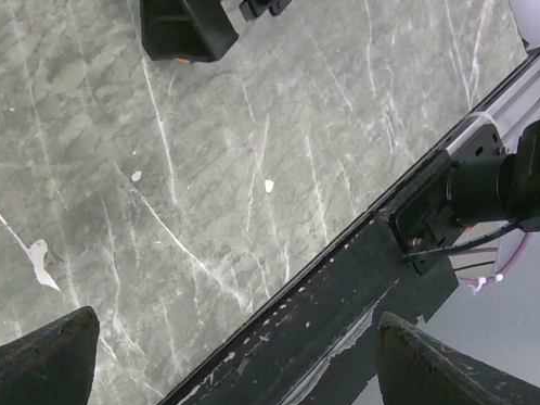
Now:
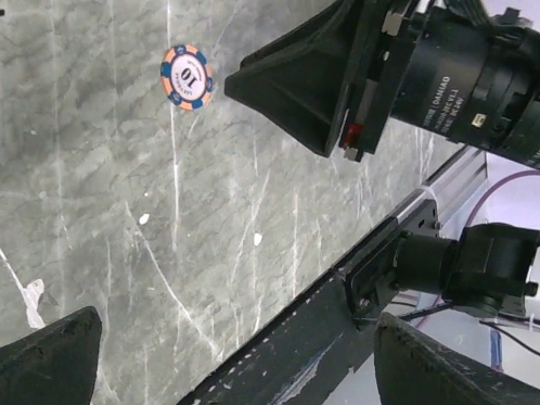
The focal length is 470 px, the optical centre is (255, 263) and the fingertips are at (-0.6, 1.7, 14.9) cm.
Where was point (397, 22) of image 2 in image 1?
out of view
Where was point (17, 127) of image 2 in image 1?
out of view
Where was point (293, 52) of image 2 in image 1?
out of view
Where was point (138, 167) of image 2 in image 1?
[121, 128]
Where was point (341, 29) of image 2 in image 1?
out of view
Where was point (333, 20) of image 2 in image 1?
out of view
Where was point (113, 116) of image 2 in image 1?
[86, 85]
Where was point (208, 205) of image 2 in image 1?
[204, 157]
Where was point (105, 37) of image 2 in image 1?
[65, 16]
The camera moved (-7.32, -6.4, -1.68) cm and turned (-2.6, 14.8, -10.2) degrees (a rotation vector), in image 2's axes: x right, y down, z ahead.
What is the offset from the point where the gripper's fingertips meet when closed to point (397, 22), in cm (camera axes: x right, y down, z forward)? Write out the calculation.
In image 1: out of view, so can't triangulate
Estimated depth ≈ 19.3 cm
Right of the camera = (x - centre x) · depth / focal length = (397 - 255) · 19.3 / 470 = 5.8 cm
Down from the camera = (y - centre y) · depth / focal length = (22 - 263) · 19.3 / 470 = -9.9 cm
Offset = (right, down, depth) - fingertips = (5.8, -9.9, 19.3) - (-0.6, 1.7, 14.9) = (6.4, -11.6, 4.4) cm
Would the fingertips close on that exact spot? no
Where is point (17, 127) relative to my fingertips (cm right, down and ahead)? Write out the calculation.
In image 1: out of view, so can't triangulate
Estimated depth ≈ 23.8 cm
Right of the camera = (x - centre x) · depth / focal length = (17 - 255) · 23.8 / 470 = -12.1 cm
Down from the camera = (y - centre y) · depth / focal length = (127 - 263) · 23.8 / 470 = -6.9 cm
Offset = (right, down, depth) - fingertips = (-12.1, -6.9, 23.8) - (-0.6, 1.7, 14.9) = (-11.5, -8.6, 8.9) cm
Would the fingertips close on that exact spot? no
